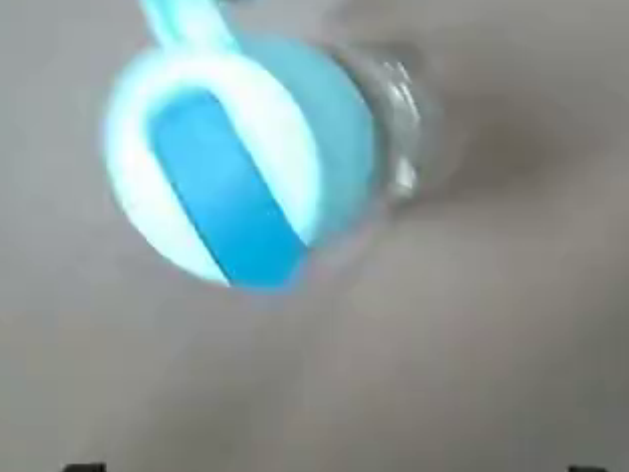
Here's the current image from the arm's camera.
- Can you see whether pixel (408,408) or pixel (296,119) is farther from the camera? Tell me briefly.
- pixel (408,408)
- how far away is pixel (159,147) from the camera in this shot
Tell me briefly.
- Roughly 19.3 cm.
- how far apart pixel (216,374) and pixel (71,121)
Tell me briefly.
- 15.2 cm
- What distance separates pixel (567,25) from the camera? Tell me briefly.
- About 35.0 cm.
